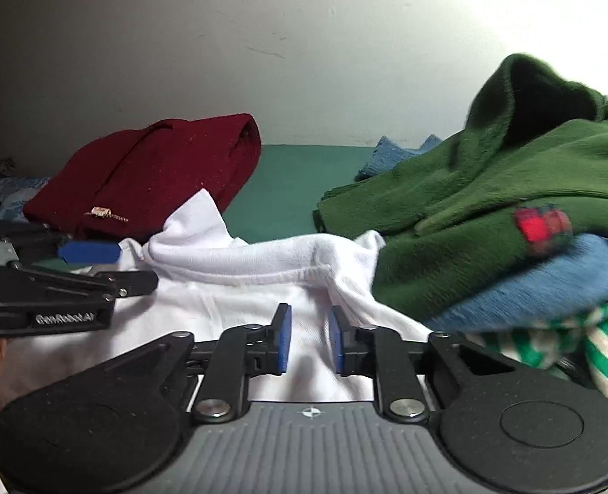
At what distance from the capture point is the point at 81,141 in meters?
0.50

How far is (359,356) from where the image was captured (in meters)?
0.09

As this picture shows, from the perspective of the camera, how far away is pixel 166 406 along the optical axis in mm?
56

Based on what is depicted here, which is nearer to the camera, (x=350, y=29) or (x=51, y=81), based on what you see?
(x=350, y=29)

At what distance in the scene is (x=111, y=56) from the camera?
1.256 ft

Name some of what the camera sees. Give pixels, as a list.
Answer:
- white garment [235,262]
- green sweater [515,187]
- blue knit [537,289]

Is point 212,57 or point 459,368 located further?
point 212,57

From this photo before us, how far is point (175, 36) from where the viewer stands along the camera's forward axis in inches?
14.12

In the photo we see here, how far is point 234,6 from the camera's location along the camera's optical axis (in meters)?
0.33

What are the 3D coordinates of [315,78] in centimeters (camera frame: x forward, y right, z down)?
(40.5, 1.4, -22.6)

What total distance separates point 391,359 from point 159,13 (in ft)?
1.58

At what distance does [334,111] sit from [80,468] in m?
0.47

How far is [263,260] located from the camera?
195 millimetres

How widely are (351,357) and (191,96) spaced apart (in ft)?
1.48

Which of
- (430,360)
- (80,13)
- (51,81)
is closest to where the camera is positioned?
(430,360)

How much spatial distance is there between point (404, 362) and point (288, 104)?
428 mm

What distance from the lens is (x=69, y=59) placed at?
38.6cm

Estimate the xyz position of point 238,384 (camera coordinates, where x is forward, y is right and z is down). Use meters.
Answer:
(0.068, -0.014, 0.030)
